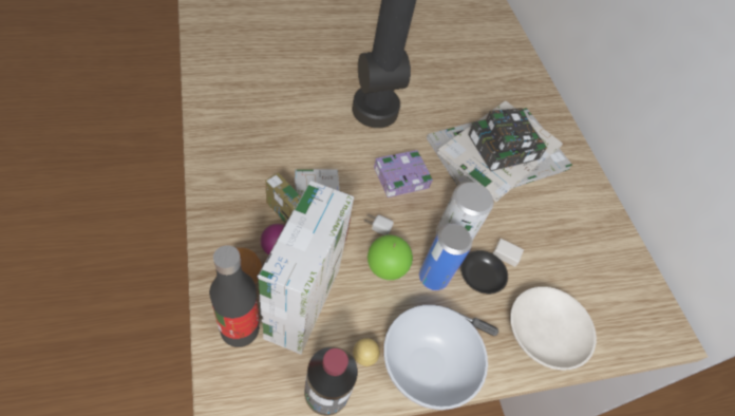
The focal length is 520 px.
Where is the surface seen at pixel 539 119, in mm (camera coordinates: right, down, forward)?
(371, -191, 1135)

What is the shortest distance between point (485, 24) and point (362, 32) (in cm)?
31.6

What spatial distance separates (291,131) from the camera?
1.020m

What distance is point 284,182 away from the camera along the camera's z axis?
2.835ft

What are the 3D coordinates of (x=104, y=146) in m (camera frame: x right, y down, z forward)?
(-1.031, -0.242, 1.991)

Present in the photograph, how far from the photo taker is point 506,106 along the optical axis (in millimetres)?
1109

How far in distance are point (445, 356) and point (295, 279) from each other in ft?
1.046

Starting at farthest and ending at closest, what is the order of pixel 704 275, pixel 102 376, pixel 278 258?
pixel 102 376 → pixel 704 275 → pixel 278 258

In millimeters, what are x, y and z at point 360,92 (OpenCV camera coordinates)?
(-14, -236, 1057)

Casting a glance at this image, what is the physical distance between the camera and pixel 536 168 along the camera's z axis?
1.036 meters

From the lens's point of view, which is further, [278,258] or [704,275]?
[704,275]

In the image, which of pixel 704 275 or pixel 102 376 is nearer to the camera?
pixel 704 275

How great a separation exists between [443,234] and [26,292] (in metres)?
1.505

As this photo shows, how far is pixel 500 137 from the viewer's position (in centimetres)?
97.4

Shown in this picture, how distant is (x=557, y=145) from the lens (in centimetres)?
106.4

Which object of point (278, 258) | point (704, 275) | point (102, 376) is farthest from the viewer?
point (102, 376)

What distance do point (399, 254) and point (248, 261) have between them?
23.6 cm

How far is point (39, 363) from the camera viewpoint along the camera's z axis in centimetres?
151.3

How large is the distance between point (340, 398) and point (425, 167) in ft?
1.564

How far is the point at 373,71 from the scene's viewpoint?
0.947 metres

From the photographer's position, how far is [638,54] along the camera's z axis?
969 mm

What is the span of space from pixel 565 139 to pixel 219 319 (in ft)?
2.646
